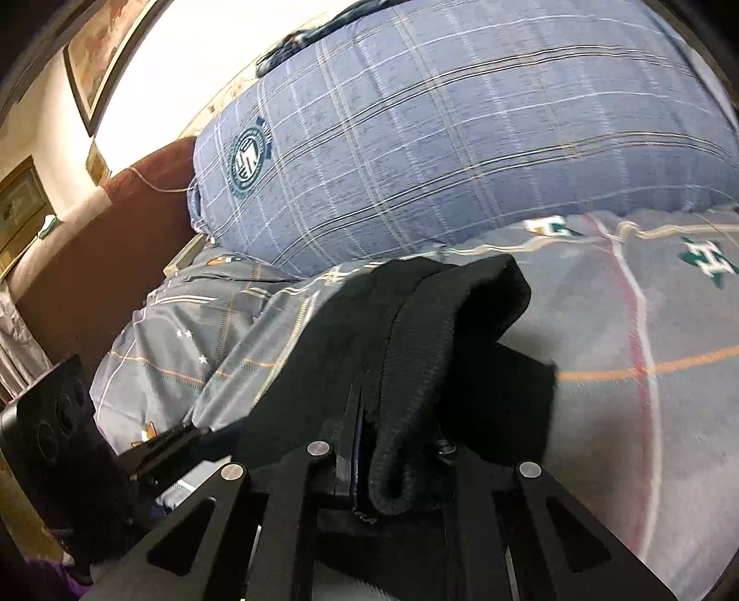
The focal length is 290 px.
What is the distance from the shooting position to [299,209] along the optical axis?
475 mm

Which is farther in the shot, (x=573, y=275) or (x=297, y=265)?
(x=297, y=265)

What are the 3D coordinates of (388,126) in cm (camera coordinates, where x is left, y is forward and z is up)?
(-1.9, 35.8, 28.9)

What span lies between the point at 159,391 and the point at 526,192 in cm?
63.1

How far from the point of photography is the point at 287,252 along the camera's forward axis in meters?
0.532

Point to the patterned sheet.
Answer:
(647, 324)

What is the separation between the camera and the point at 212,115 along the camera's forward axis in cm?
63.8

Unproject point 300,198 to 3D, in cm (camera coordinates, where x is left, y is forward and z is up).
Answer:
(13.6, 46.4, 21.6)

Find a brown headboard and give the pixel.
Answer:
(91, 253)

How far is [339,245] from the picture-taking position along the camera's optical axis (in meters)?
0.489

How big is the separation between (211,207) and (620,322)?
0.748 meters

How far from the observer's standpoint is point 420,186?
0.388 metres

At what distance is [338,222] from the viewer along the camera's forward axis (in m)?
0.462

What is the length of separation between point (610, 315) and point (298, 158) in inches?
19.83

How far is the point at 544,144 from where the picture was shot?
28.9 centimetres

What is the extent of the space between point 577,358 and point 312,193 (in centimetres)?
45.6

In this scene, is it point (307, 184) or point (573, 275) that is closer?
point (573, 275)

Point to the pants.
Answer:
[370, 324]

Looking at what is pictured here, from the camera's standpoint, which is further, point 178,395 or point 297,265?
point 297,265

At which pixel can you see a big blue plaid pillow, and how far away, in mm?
(461, 138), 332 mm

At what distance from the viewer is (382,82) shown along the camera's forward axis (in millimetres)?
325
